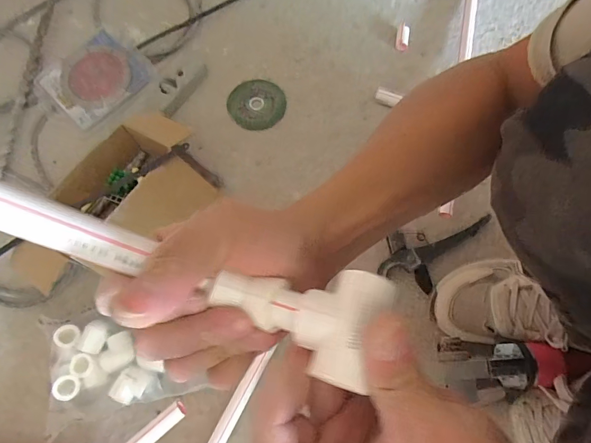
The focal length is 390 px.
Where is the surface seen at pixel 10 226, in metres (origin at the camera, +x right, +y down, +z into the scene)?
(-0.125, 0.002, 0.177)

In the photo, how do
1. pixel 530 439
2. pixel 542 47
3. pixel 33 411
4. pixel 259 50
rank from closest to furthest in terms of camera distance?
pixel 542 47 < pixel 530 439 < pixel 33 411 < pixel 259 50

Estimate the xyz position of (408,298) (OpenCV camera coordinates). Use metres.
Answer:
(0.169, 0.116, 0.580)

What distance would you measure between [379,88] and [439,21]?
225mm

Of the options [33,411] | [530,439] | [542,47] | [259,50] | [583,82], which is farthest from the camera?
[259,50]

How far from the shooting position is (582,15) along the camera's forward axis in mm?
231

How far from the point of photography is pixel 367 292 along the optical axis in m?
0.187

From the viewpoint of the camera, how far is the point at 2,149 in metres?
0.615

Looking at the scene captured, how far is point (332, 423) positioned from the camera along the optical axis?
0.662 ft

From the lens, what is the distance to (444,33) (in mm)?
729

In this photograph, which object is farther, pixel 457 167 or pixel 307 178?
pixel 307 178

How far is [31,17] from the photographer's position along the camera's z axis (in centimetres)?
68.9

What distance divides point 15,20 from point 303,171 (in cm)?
55.8

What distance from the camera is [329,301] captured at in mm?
192

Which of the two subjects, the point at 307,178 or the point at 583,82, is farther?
the point at 307,178

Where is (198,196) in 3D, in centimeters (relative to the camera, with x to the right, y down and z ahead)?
(-13.4, -3.5, 54.8)

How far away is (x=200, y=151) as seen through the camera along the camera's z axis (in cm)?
62.2

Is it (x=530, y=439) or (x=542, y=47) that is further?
(x=530, y=439)

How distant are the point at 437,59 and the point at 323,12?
0.731ft

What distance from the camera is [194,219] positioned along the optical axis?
19.2cm

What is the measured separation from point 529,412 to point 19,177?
77.5 cm

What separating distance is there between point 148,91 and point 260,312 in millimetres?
544

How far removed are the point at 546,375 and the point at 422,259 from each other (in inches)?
8.13
